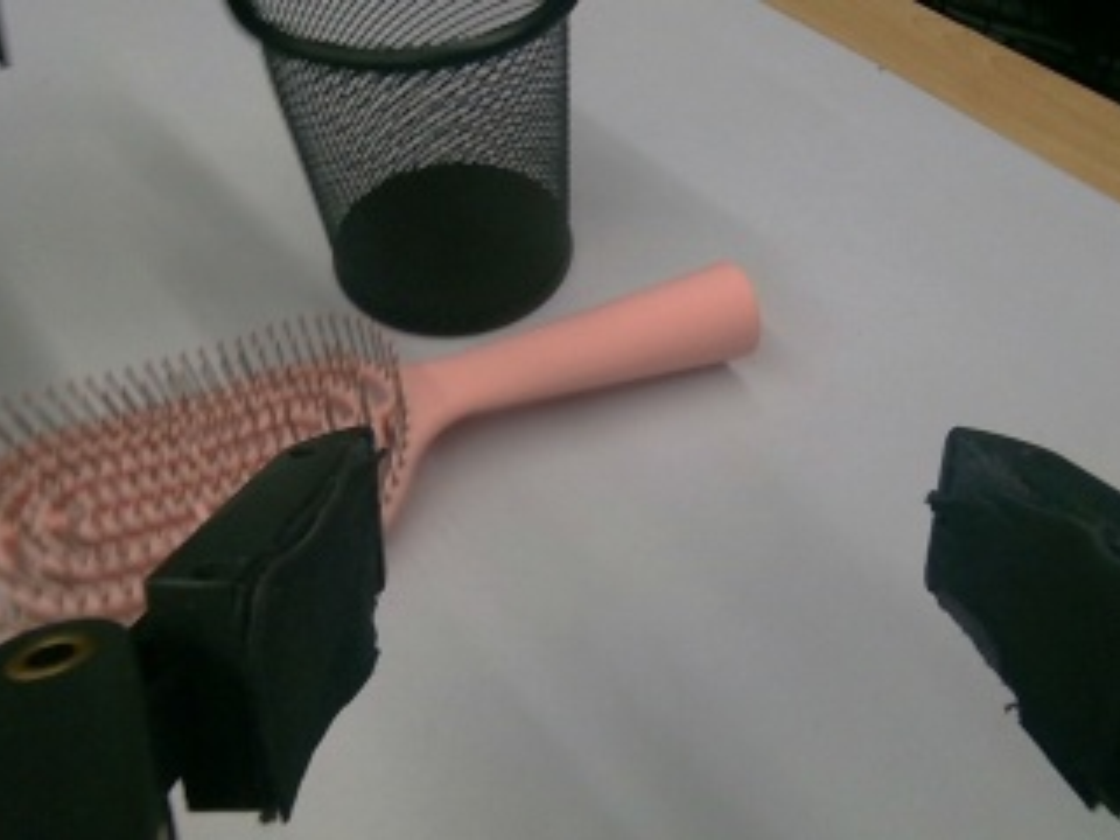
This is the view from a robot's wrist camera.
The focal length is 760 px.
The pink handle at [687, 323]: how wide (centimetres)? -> Maybe 2.1cm.
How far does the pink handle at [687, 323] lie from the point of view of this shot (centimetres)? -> Close to 22.0cm.
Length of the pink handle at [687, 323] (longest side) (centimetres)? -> I make the pink handle at [687, 323] about 9.4cm.
